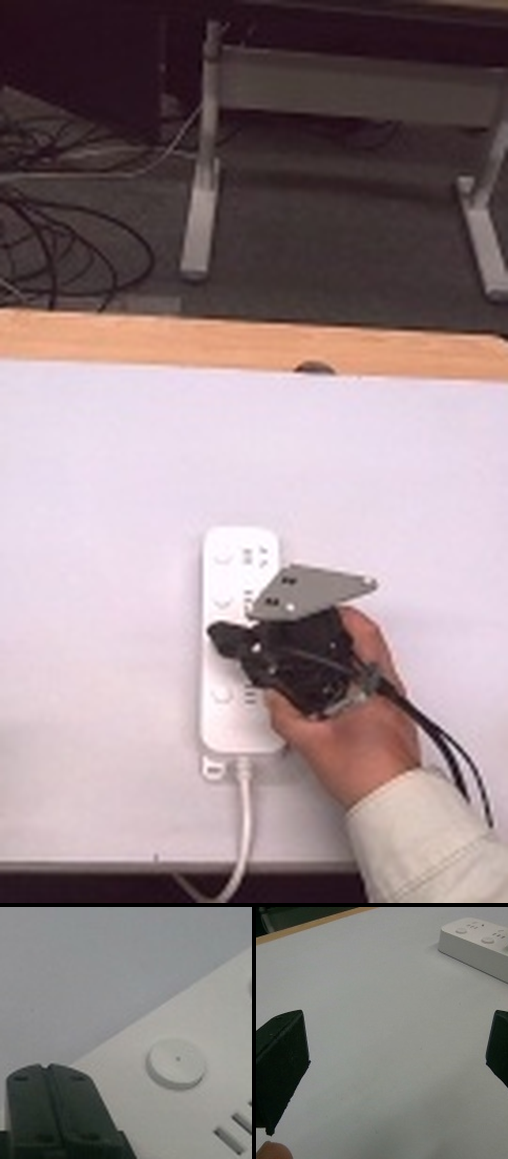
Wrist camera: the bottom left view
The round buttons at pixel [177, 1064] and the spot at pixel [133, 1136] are 0.023 m apart.
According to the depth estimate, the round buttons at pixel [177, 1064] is 0.125 m from the camera.
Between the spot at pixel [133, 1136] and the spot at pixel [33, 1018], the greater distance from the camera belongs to the spot at pixel [33, 1018].
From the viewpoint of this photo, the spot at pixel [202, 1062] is 0.128 m away.
